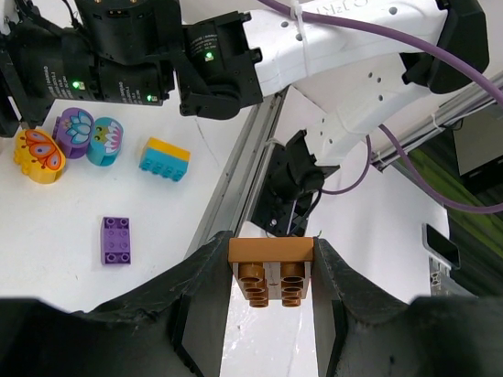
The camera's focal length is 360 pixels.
The straight-line distance between the purple brick at x=115, y=241 and the teal-and-yellow brick at x=164, y=158 is 0.14 metres.
The span of the teal-and-yellow brick at x=164, y=158 from edge to edge is 0.07 metres.
Of the teal-and-yellow brick at x=164, y=158 and the purple brick at x=115, y=241, the one with the larger depth is the teal-and-yellow brick.
The depth of the orange-brown brick at x=270, y=279 is 0.15 metres.
